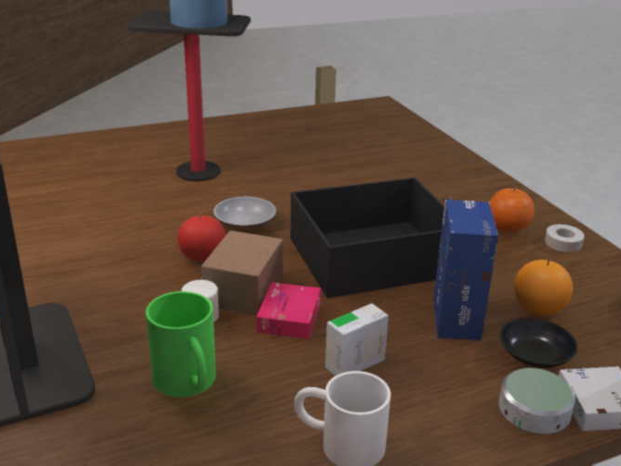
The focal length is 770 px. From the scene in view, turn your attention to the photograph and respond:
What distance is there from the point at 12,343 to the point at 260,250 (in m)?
0.479

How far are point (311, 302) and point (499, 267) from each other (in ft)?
1.090

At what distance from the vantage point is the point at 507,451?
0.859 m

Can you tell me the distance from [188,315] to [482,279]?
0.378 m

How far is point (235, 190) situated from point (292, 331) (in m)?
0.463

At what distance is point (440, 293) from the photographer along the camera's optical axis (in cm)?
103.9

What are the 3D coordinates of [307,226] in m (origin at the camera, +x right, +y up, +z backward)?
(-0.005, 0.010, -1.169)

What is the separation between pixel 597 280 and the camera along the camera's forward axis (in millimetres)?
1180

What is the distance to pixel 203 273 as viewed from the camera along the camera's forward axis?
1070 mm

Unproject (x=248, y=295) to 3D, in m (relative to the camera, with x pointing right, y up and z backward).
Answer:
(-0.086, -0.086, -1.066)

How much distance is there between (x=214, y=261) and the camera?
1078mm

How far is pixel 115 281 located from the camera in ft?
3.768

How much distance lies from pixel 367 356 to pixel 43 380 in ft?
1.293

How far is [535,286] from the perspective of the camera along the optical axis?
105.6 centimetres

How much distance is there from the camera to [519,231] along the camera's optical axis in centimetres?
131.4

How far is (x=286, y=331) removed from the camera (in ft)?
3.393

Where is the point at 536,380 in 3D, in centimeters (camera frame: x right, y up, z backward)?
(27.0, -17.6, -91.4)
